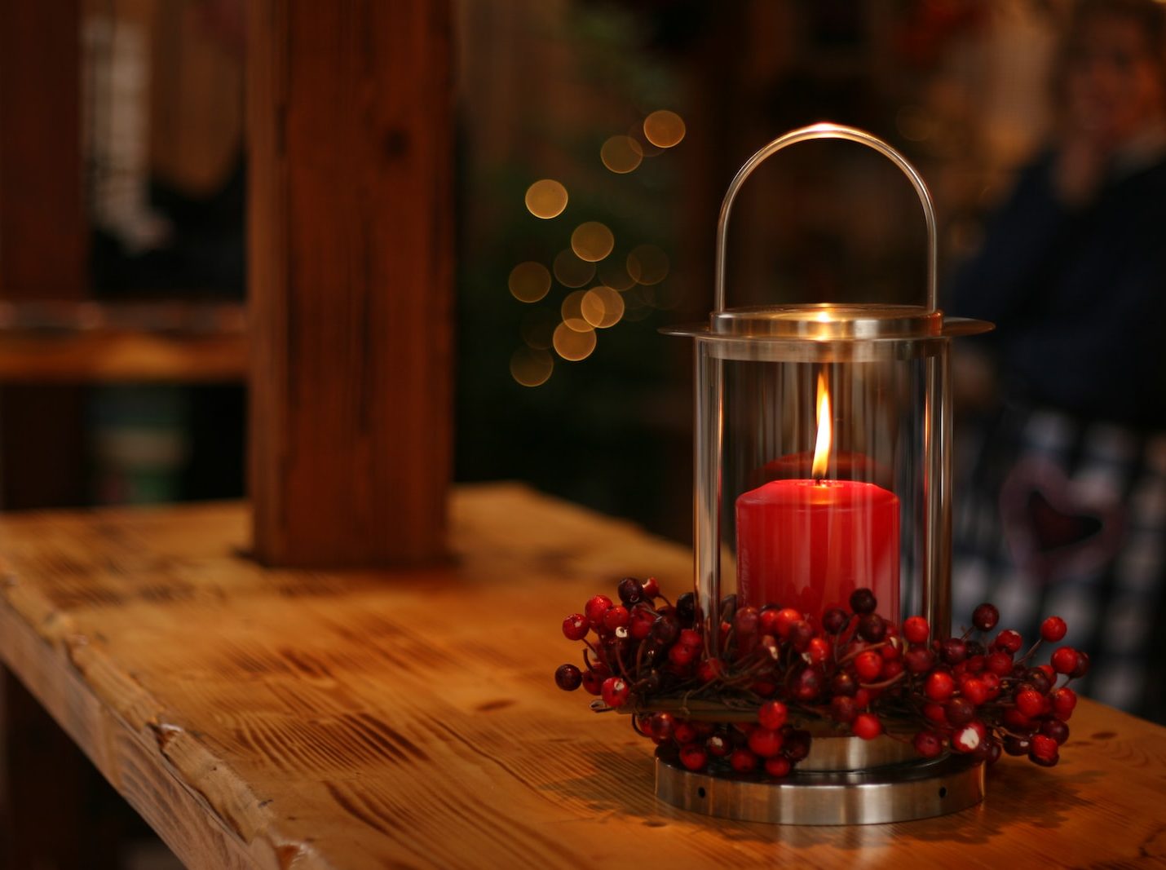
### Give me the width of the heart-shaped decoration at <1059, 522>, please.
~13.9 centimeters

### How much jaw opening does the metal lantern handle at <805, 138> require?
~9.4 centimeters

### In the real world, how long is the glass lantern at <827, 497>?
~30.9 centimeters

